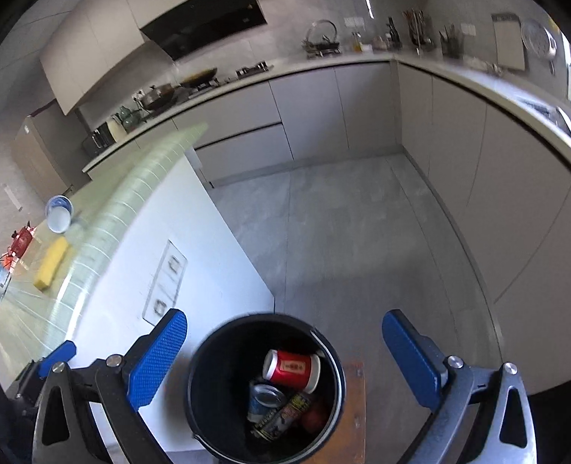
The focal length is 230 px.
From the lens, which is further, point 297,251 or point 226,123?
point 226,123

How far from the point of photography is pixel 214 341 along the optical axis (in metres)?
0.319

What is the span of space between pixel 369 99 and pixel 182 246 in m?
1.474

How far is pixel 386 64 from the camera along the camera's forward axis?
1.101 m

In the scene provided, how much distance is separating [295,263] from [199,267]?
0.696 m

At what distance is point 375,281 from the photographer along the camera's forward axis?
100.1 centimetres

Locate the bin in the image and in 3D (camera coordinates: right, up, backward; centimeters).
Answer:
[206,346], at (-12.2, -17.6, -31.3)

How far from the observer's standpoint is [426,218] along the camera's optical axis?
45.06 inches

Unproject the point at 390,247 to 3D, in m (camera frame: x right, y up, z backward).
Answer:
(0.537, -0.073, -1.098)

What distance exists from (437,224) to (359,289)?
60.2cm

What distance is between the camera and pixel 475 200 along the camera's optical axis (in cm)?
74.4

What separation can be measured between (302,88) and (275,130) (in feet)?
1.210

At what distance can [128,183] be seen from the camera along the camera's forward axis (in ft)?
1.189

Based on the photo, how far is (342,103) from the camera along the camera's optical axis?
1.366m

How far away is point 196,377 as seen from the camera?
0.291m

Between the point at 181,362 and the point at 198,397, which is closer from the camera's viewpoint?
the point at 198,397

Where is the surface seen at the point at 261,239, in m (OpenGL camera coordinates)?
(-0.140, -0.047, -1.371)

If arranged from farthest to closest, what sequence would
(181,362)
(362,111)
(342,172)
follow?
(342,172), (362,111), (181,362)
